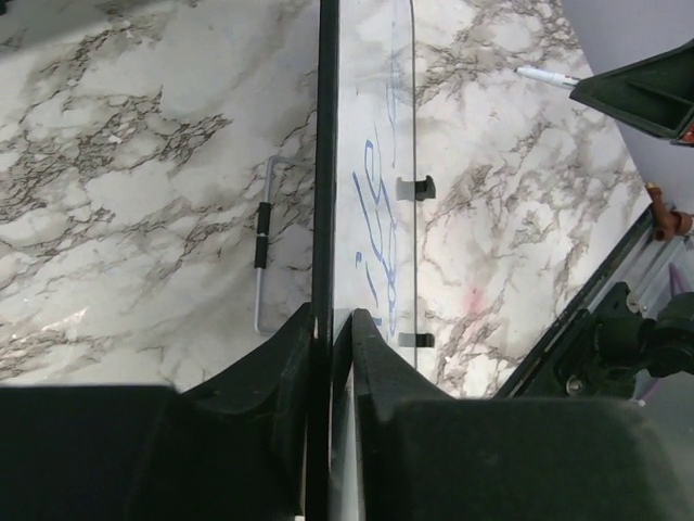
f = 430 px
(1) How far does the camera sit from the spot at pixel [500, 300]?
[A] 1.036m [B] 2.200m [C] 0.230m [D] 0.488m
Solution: [D]
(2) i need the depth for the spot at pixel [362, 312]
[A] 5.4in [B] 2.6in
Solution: [A]
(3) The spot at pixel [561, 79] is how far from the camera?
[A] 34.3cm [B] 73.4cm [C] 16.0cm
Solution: [A]
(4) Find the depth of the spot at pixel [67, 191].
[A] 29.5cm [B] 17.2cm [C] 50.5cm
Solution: [A]
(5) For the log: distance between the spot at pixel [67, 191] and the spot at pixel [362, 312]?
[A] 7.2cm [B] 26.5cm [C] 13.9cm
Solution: [B]
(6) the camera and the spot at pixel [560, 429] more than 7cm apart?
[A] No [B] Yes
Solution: [A]
